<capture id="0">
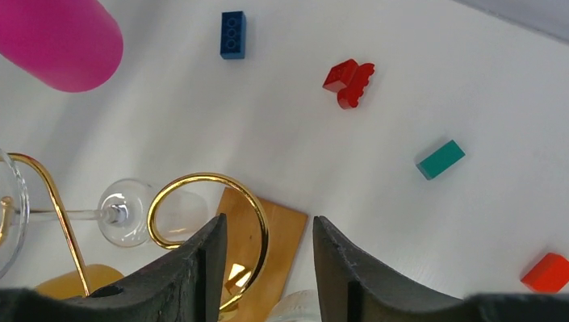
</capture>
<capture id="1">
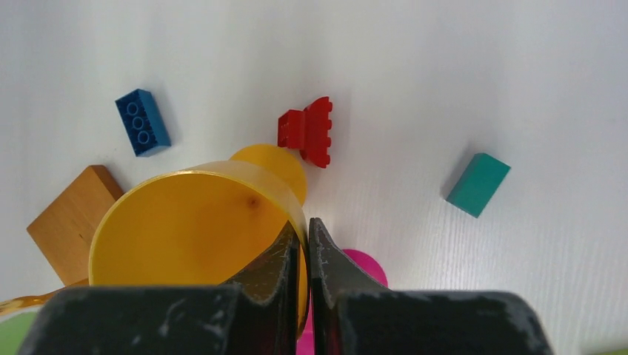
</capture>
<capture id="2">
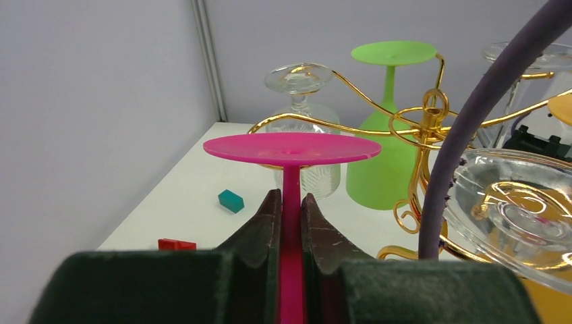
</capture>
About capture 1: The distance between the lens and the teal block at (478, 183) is 26.5 cm.
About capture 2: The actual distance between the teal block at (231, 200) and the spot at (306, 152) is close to 50.8 cm.
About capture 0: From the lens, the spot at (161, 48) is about 53.7 cm away.
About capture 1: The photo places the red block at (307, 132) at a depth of 28.3 cm.
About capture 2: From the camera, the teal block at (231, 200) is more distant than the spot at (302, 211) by 48.6 cm.
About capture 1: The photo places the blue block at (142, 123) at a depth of 32.8 cm.
